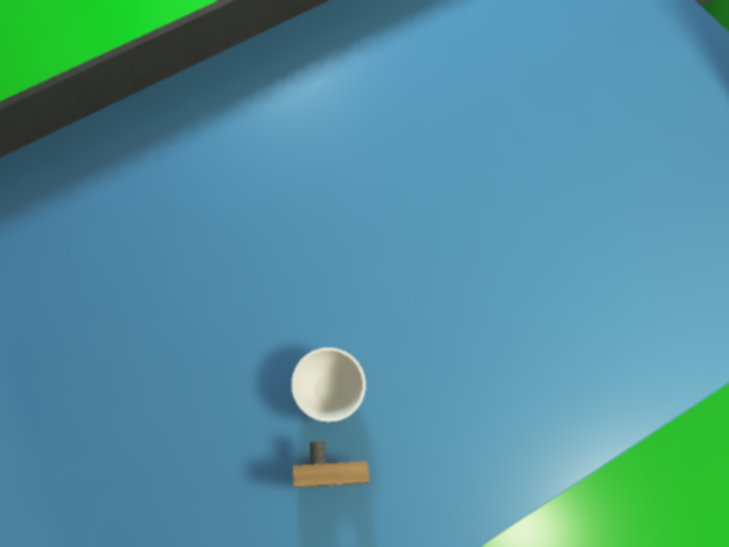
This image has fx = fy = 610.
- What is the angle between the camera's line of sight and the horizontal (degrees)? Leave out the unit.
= 69
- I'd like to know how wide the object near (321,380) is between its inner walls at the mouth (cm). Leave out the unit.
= 12.4
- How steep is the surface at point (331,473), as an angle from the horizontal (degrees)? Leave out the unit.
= 0
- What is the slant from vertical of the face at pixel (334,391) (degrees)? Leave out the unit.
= 88
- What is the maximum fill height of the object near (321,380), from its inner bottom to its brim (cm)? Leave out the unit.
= 6.7
